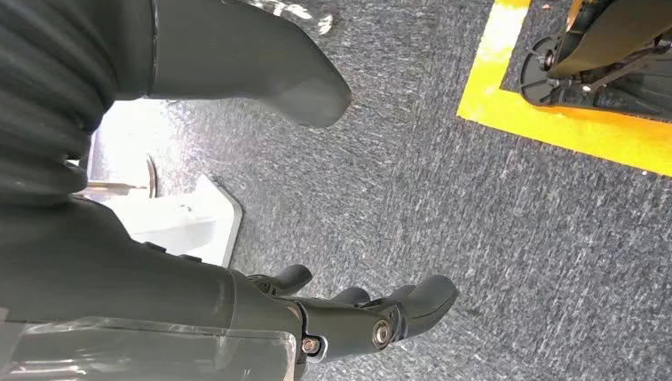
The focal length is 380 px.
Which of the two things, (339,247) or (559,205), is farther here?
(339,247)

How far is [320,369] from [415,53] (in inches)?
26.65

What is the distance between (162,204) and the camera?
1.10 m

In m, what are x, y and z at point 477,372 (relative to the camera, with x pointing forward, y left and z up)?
(0.575, -0.218, -0.281)

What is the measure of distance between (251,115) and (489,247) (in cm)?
75.5

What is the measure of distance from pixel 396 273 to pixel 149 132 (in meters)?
1.42

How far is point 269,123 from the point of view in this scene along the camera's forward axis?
3.341ft

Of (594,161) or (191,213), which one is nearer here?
(594,161)

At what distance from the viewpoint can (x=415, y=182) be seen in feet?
2.22

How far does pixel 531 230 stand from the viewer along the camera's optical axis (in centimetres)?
52.9

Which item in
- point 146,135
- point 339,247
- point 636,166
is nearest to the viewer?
point 636,166

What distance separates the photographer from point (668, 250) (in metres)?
0.42

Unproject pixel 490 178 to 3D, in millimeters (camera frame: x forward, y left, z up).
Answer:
(576, -237, 19)

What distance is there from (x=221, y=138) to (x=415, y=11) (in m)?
0.74

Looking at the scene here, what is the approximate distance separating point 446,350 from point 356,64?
22.41 inches

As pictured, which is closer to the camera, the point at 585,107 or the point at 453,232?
the point at 585,107

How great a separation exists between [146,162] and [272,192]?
96.1 cm

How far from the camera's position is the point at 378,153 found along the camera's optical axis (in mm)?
740

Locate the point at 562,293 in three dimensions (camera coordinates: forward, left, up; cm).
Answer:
(49.6, -30.4, -13.8)

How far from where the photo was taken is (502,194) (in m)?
0.56

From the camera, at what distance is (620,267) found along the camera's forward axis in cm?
45.1

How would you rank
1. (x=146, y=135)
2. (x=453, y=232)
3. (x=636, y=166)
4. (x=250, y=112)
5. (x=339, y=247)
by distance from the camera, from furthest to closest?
(x=146, y=135) → (x=250, y=112) → (x=339, y=247) → (x=453, y=232) → (x=636, y=166)

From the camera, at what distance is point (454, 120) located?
0.62 m
